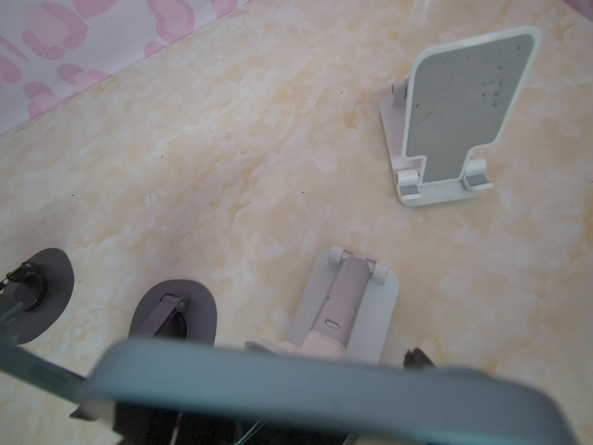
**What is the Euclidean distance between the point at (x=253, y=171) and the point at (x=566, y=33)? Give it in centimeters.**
32.4 centimeters

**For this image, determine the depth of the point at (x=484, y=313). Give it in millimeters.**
169 millimeters

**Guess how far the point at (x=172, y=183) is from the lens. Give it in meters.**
0.273 meters

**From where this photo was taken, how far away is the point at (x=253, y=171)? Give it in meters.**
0.254 meters

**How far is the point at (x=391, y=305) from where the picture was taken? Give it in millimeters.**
180 millimeters

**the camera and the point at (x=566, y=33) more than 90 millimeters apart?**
Yes

